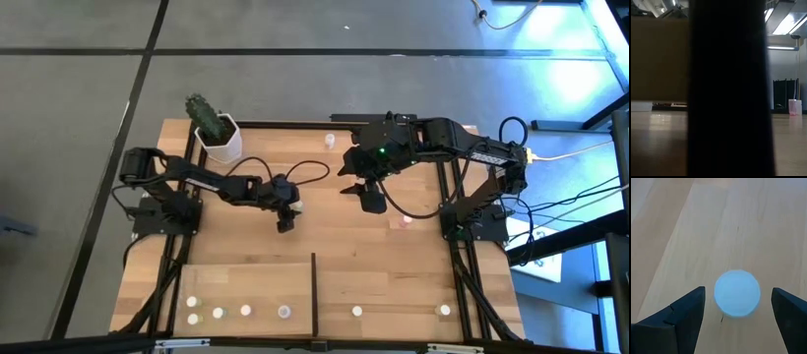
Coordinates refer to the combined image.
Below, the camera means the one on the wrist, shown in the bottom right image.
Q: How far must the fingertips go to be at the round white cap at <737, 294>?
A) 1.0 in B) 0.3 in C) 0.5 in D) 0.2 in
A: A
